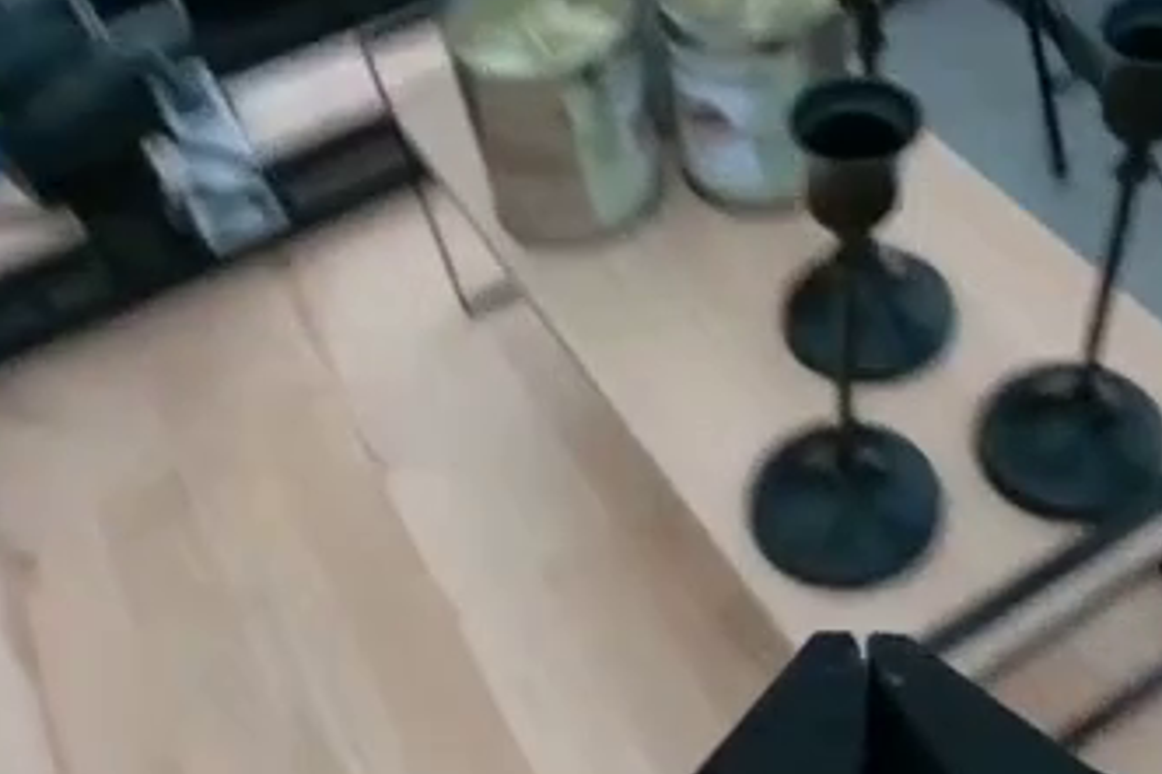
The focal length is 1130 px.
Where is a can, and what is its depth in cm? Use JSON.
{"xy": [540, 26], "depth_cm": 45.0}
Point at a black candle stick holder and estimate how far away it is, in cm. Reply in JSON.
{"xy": [845, 506], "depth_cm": 39.4}
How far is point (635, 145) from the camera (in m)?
0.47
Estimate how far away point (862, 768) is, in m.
0.08
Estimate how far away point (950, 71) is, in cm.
217.0
